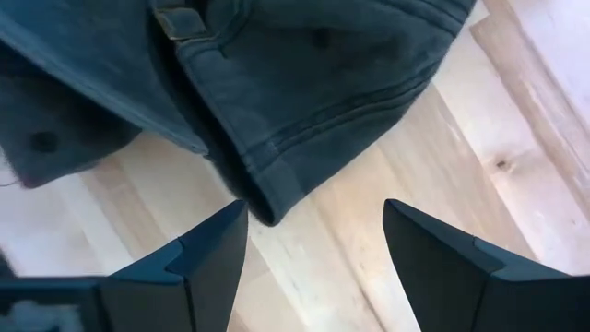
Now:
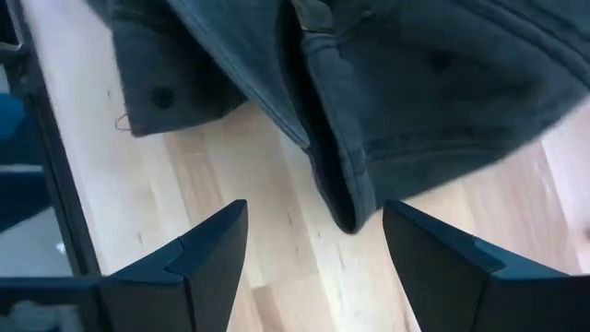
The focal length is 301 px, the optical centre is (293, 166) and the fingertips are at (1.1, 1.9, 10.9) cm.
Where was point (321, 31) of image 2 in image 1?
[193, 36]
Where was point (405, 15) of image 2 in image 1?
[265, 3]
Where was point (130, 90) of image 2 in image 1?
[5, 144]
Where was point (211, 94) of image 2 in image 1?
[103, 126]
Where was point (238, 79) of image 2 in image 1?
[111, 105]
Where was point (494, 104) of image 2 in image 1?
[377, 66]
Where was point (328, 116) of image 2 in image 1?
[219, 118]
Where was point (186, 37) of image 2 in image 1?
[48, 76]
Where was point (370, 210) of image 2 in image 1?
[291, 199]
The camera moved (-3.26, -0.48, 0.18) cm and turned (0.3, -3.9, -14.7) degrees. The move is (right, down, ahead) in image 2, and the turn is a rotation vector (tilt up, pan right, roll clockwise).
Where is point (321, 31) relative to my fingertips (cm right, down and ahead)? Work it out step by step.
Same point in image 1: (193, 36)
Lens distortion: small
Without the rotation = (193, 36) rotated by (-0.3, 3.9, 14.7) degrees = (250, 22)
Disparity in x = 250 - 321 = -71 px
Pixels from centre = 250 - 293 = -43 px
Depth = (focal length · move right - pixels from centre · move ahead) / disparity = (301 · (-3.26) - (-43) · 0.18) / (-71) = (-981.26 - (-7.74)) / (-71) = -973.52 / (-71) = 13.7 cm
Right of the camera = (x - centre x) · depth / focal length = (321 - 293) · 13.7 / 301 = 1.3 cm
Down from the camera = (y - centre y) · depth / focal length = (31 - 166) · 13.7 / 301 = -6.1 cm
Offset = (right, down, depth) - fingertips = (1.3, -6.1, 13.7) - (1.1, 1.9, 10.9) = (0.2, -8.0, 2.8) cm
Between the fingers? no
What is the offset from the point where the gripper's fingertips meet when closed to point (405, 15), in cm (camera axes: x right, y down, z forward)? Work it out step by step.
Same point in image 1: (265, 3)
Lens distortion: small
Without the rotation = (265, 3) rotated by (-0.3, 3.9, 14.7) degrees = (327, 6)
Disparity in x = 327 - 405 = -78 px
Pixels from centre = 327 - 293 = 34 px
Depth = (focal length · move right - pixels from centre · move ahead) / disparity = (301 · (-3.26) - 34 · 0.18) / (-78) = (-981.26 - 6.12) / (-78) = -987.38 / (-78) = 12.7 cm
Right of the camera = (x - centre x) · depth / focal length = (405 - 293) · 12.7 / 301 = 4.7 cm
Down from the camera = (y - centre y) · depth / focal length = (15 - 166) · 12.7 / 301 = -6.4 cm
Offset = (right, down, depth) - fingertips = (4.7, -6.4, 12.7) - (1.1, 1.9, 10.9) = (3.6, -8.3, 1.8) cm
Between the fingers? no
